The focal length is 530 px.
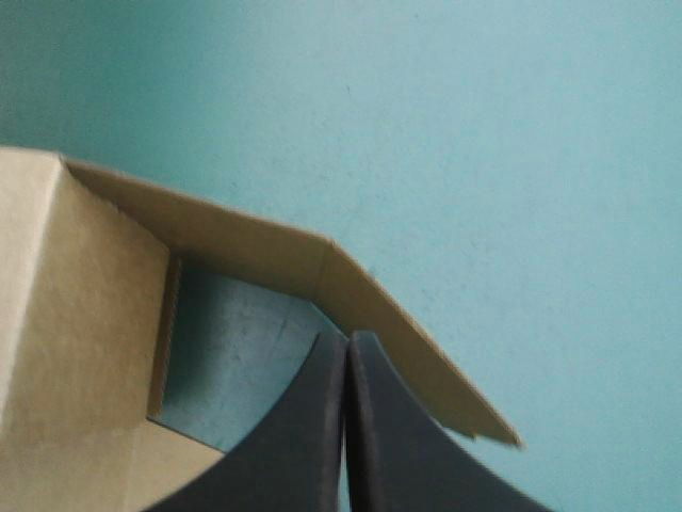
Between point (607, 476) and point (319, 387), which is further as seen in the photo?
point (607, 476)

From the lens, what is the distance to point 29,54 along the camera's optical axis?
1.289 feet

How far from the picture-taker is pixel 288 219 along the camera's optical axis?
1.270ft

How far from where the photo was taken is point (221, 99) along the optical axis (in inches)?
15.85

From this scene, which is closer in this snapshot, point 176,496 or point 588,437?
point 176,496

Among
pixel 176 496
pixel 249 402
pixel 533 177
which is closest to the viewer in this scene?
pixel 176 496

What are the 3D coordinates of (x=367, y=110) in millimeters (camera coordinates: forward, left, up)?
(415, -22, 95)

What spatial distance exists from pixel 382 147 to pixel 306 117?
63 mm

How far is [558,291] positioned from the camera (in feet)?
1.308

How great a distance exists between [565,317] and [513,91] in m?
0.185

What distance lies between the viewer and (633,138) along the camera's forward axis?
17.25 inches

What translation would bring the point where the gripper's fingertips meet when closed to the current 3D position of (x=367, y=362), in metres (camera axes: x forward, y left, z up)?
(-0.021, -0.004, 0.007)

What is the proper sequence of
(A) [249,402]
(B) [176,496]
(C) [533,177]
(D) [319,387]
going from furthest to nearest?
1. (C) [533,177]
2. (A) [249,402]
3. (D) [319,387]
4. (B) [176,496]

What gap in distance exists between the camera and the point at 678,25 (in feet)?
1.549

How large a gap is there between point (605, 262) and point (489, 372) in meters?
0.128

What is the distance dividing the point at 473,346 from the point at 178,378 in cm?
20.7

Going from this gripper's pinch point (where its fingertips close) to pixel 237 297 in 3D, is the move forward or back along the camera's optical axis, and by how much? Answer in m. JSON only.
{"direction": "forward", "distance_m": 0.248}

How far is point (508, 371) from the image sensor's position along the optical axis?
0.380m

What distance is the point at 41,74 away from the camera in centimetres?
39.1

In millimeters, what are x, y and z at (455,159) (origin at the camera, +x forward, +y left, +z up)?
(414, -91, 56)

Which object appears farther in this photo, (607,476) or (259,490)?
(607,476)

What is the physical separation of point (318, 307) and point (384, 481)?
30.5 cm

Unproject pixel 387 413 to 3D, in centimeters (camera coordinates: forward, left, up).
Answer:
(8.4, -0.8, -2.9)

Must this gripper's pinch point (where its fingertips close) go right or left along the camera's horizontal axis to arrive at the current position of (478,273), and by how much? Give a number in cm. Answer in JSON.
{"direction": "right", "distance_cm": 10.3}

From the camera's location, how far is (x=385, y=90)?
0.421m

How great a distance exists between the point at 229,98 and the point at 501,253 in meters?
0.238

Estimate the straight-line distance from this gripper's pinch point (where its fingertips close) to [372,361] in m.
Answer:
0.022
